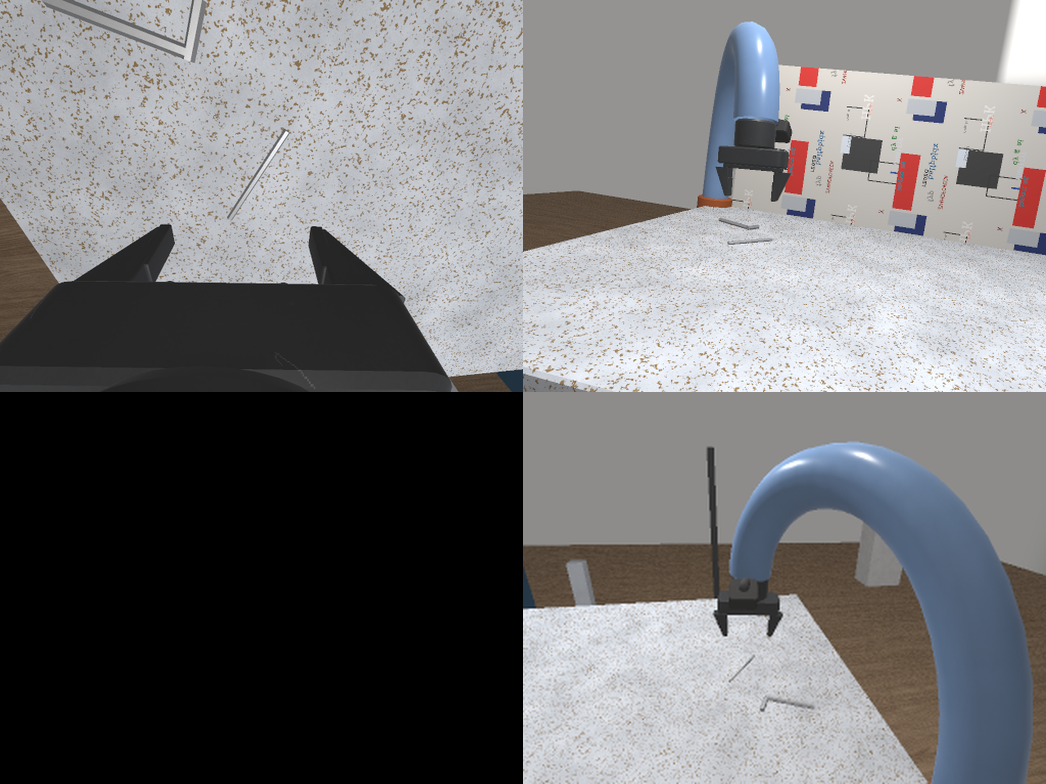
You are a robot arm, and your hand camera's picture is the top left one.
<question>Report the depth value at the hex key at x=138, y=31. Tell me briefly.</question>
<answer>5.3 in, roughly.</answer>
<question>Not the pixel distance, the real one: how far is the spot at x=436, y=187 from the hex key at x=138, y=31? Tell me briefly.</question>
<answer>Close to 9.3 in.</answer>
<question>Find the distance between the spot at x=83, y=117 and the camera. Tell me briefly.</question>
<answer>Estimated at 6.3 in.</answer>
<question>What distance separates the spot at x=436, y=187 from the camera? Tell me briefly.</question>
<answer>Estimated at 7.6 in.</answer>
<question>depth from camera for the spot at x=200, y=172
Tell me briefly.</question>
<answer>Looks like 7.1 in.</answer>
